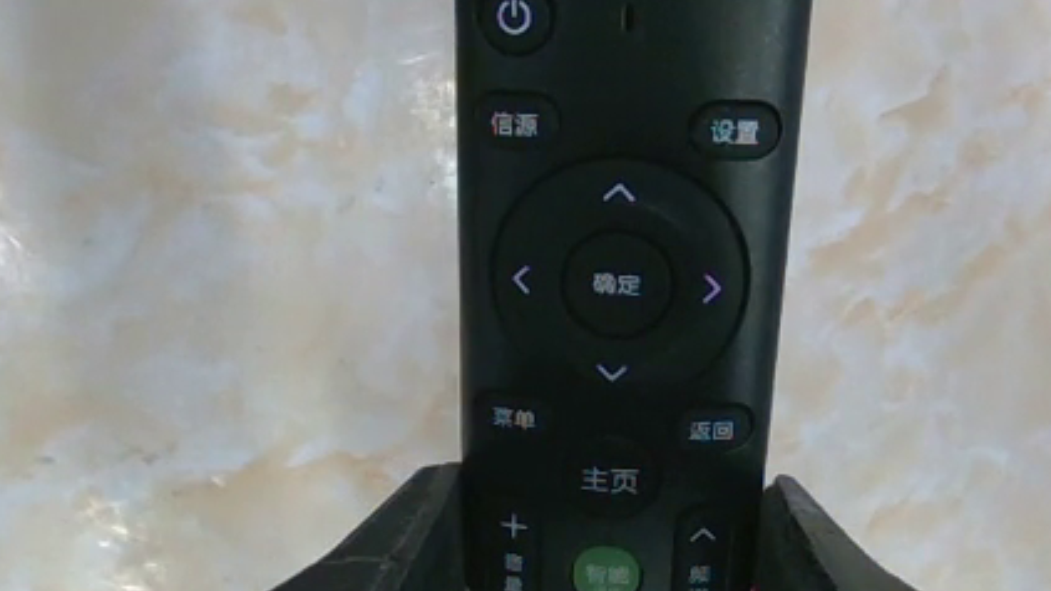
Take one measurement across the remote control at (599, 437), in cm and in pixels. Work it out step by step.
True size ≈ 3.7 cm
Edge pixels: (465, 437), (766, 437)
Size in pixels = 766 − 465 = 301 px
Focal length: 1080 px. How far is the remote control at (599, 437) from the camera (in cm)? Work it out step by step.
Distance from the camera = focal length × true size / size in pixels = 1080 × 3.7 / 301 = 13.3 cm
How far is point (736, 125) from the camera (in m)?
0.117
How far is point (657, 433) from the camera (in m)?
0.131
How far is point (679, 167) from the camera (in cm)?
11.9
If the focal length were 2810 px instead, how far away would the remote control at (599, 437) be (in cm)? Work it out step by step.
Distance from the camera = focal length × true size / size in pixels = 2810 × 3.7 / 301 = 34.5 cm
